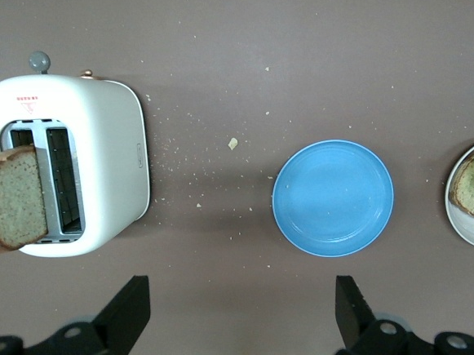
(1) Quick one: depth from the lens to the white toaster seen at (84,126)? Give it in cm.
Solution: About 36.2cm.
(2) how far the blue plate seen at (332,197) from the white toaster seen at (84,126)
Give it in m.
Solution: 0.379m
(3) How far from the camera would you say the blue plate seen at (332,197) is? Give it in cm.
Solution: It's about 53.4cm away.
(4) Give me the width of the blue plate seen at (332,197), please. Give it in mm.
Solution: Best guess: 197mm.
